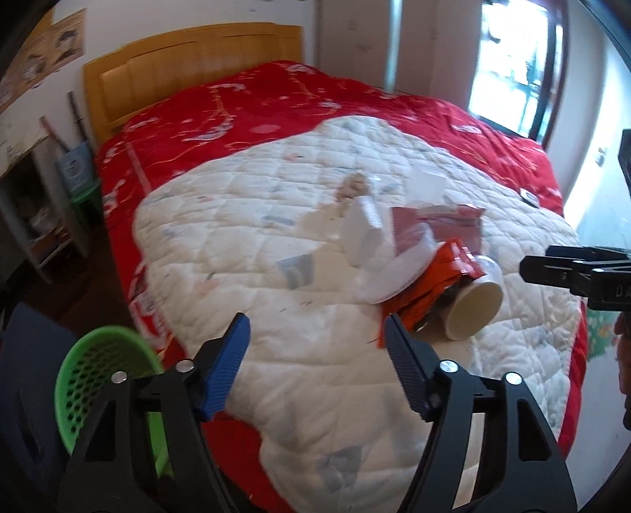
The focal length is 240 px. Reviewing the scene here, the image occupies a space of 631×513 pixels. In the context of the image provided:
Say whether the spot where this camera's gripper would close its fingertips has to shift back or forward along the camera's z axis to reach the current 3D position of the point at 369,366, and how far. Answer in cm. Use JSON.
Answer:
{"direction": "forward", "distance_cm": 5.2}

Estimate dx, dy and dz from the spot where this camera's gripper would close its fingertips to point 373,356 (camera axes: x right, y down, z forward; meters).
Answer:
(0.047, 0.050, 0.058)

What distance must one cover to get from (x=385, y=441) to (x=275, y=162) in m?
0.478

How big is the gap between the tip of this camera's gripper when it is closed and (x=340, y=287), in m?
0.116

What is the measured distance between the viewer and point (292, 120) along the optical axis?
73.7 cm

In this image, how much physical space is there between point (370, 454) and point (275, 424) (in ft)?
0.258

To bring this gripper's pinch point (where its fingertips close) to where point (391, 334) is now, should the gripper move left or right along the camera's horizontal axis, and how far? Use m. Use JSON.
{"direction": "right", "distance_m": 0.035}

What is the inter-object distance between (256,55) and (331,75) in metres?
0.819

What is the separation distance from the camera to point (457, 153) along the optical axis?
62.5 cm

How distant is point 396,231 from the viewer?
0.858 ft

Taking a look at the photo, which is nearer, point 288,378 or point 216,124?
point 288,378

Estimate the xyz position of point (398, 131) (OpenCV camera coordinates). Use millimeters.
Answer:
(264, -399, 690)

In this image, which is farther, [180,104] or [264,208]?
[180,104]

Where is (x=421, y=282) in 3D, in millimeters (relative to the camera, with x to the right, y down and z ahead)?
(84, 23, 184)

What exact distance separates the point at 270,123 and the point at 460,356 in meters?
0.806

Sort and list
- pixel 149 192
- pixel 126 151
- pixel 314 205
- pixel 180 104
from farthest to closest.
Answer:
pixel 180 104
pixel 126 151
pixel 149 192
pixel 314 205

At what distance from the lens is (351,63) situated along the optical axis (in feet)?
5.526

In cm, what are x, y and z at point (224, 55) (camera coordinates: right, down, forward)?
(-65.9, -141.6, 120.1)

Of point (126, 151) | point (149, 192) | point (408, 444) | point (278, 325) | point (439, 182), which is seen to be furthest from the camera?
point (126, 151)

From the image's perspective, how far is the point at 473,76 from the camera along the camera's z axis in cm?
112.8

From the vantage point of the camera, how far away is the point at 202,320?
0.218 meters

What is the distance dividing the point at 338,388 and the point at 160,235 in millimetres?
325

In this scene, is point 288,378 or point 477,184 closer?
point 288,378

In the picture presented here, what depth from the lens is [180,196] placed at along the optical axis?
375mm

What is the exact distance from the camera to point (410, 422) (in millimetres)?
148

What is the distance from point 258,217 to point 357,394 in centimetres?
24.8

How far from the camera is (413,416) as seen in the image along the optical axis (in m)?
0.150
